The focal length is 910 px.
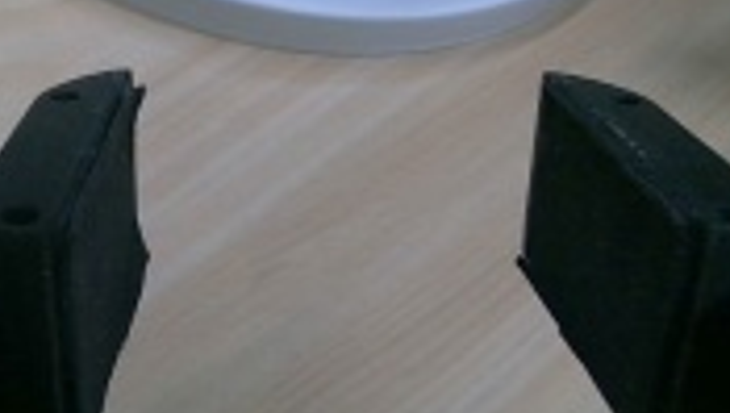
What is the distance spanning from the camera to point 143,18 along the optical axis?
0.185m

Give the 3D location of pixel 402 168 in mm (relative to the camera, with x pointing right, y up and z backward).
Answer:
(7, 8, -188)

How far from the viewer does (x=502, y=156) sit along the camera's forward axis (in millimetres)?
198

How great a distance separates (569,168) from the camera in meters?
0.098

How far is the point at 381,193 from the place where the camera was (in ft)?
0.602

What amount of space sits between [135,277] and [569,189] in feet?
0.159

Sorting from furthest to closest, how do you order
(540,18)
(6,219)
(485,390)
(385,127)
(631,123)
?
(540,18), (385,127), (485,390), (631,123), (6,219)

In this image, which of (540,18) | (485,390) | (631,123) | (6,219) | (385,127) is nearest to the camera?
(6,219)

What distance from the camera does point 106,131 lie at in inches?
3.48

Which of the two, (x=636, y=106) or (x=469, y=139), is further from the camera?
(x=469, y=139)

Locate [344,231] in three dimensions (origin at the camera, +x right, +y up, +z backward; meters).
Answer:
(-0.004, -0.005, -0.177)

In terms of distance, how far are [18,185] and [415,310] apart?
0.348 feet

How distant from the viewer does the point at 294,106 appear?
0.612 feet

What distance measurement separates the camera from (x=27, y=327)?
7.4cm

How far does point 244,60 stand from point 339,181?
1.32 inches

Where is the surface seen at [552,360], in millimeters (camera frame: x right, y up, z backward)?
(35, -29, -178)

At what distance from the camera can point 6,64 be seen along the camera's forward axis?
16.9cm

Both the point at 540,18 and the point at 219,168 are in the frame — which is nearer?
the point at 219,168

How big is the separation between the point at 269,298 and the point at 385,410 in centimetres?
2.9

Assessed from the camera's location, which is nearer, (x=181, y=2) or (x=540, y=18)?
(x=181, y=2)

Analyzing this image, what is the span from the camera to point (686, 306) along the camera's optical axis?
0.265 feet
